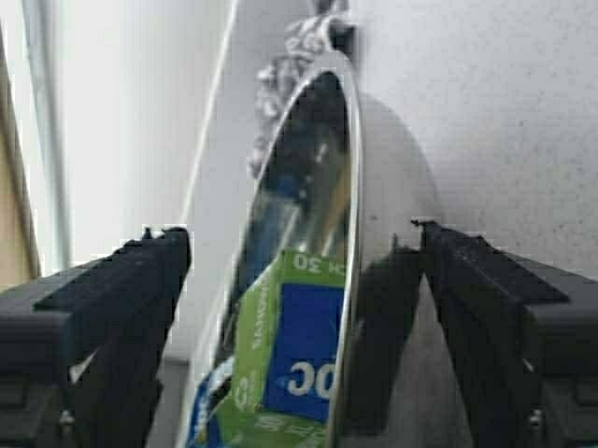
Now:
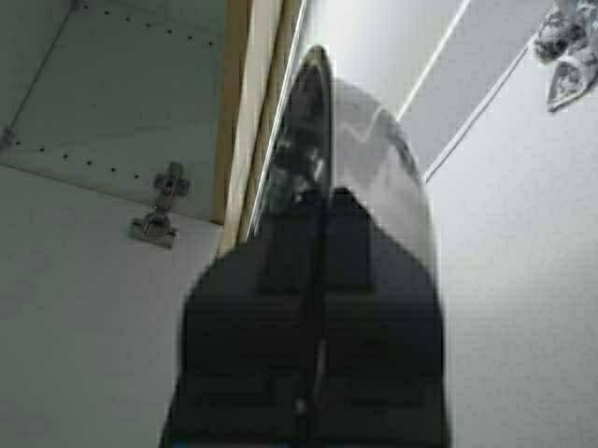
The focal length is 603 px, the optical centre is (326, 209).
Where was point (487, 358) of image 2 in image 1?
out of view
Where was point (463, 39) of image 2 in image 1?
[214, 169]
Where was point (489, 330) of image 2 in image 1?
out of view
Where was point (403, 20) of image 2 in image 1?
[152, 153]
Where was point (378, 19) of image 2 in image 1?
[128, 153]
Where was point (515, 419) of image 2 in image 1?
out of view
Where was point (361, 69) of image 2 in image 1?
[130, 199]
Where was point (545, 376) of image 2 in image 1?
out of view
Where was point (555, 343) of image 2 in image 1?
out of view
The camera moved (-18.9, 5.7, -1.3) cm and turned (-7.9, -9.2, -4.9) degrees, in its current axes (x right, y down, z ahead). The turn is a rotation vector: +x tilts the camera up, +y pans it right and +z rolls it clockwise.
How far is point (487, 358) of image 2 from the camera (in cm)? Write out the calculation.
In image 1: out of view, so can't triangulate
Depth ~ 56.3 cm
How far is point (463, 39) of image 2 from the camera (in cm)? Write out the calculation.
In image 1: (214, 169)
Lens distortion: small
With the camera's turn undone = (214, 169) rotated by (7.9, 9.2, 4.9) degrees = (318, 80)
Parallax in x = 318 - 463 = -145 px
Pixels from centre = 318 - 326 = -8 px
Depth = (focal length * move right - pixels from centre * move ahead) / parallax = (603 * (-18.9) - (-8) * (-1.3)) / (-145) = (-11396.7 - 10.4) / (-145) = -11407.1 / (-145) = 78.7 cm
